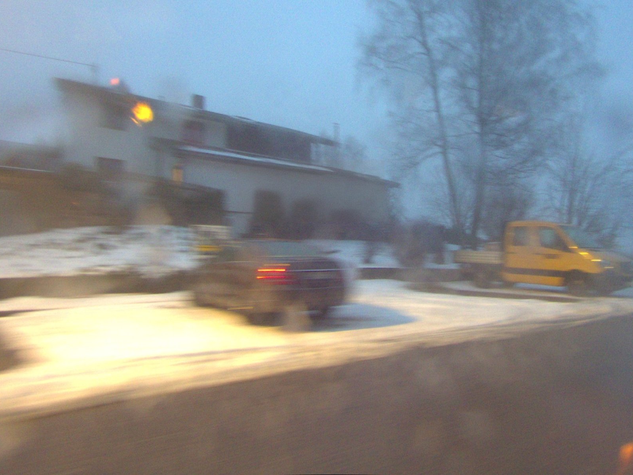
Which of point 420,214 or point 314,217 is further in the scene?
point 314,217

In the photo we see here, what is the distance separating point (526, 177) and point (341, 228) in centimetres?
1268

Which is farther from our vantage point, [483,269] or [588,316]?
[483,269]

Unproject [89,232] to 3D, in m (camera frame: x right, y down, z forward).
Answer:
(-7.11, -0.14, 12.63)

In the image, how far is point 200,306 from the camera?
28.4 feet

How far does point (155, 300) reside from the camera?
9425mm

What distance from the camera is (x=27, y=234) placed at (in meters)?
12.0

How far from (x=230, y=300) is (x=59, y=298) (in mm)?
4898

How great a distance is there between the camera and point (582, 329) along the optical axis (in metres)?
6.67

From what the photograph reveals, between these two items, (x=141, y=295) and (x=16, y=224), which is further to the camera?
(x=16, y=224)

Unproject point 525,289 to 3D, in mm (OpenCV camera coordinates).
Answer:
(6711, 1587, 12126)

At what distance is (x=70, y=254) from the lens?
1147 cm

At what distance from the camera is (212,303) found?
9.24 m

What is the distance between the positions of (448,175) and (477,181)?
1705 mm

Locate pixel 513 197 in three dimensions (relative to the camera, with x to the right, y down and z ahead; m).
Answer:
(8.55, -1.66, 16.45)

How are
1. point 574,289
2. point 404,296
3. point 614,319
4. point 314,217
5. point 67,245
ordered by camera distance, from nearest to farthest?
point 614,319, point 404,296, point 574,289, point 67,245, point 314,217

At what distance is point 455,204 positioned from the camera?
75.4 ft

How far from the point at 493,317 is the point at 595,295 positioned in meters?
5.41

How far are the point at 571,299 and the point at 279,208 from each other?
12601 mm

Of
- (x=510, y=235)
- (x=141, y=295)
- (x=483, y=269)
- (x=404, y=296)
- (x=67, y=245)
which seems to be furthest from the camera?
(x=483, y=269)

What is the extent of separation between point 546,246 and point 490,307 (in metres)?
5.39

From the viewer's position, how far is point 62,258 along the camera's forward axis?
36.9 feet

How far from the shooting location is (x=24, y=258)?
35.6ft
